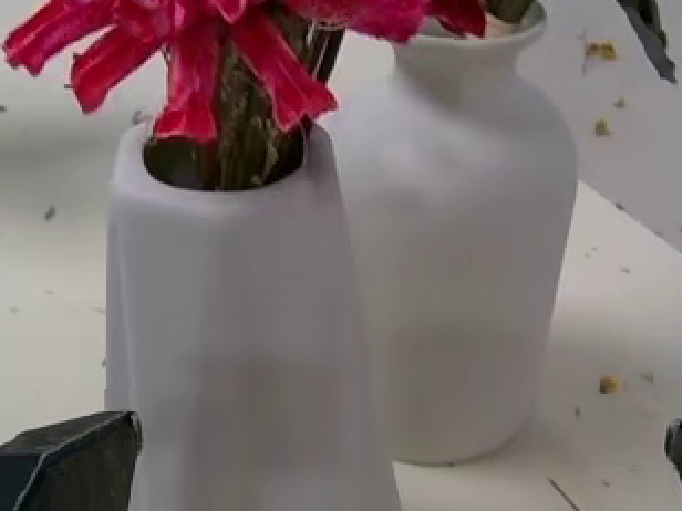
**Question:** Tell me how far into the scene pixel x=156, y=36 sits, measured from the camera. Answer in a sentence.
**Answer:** In this image, the depth of pixel x=156, y=36 is roughly 115 mm.

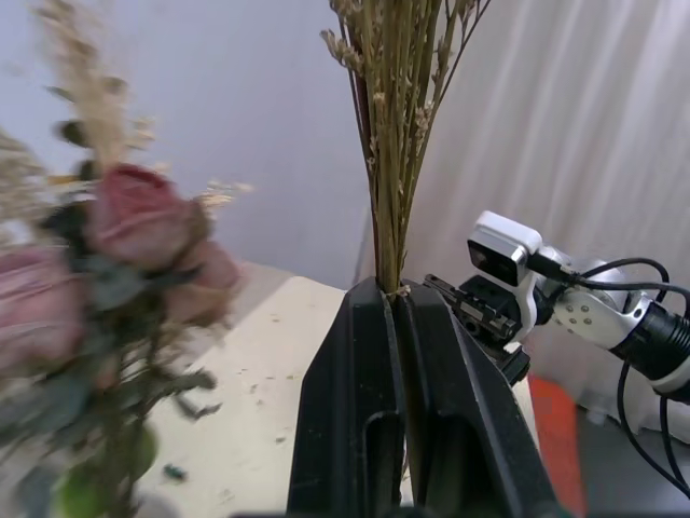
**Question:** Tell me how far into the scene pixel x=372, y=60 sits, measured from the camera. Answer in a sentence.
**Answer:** In this image, the depth of pixel x=372, y=60 is roughly 79 mm.

